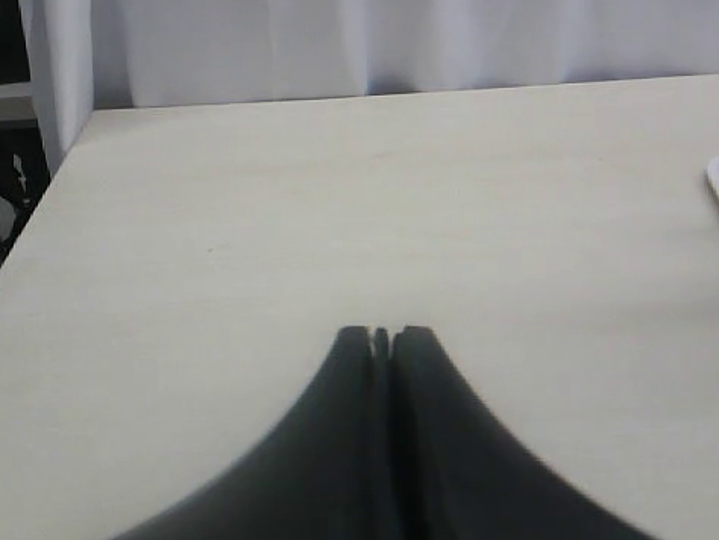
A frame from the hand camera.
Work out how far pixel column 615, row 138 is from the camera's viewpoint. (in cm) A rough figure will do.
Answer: 58 centimeters
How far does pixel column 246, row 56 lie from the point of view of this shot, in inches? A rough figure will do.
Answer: 26 inches
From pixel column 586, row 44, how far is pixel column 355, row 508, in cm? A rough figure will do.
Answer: 66 centimeters
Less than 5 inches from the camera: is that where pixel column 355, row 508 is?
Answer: yes
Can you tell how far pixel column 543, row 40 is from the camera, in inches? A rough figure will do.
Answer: 25 inches
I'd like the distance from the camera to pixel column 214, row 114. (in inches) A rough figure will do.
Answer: 26 inches
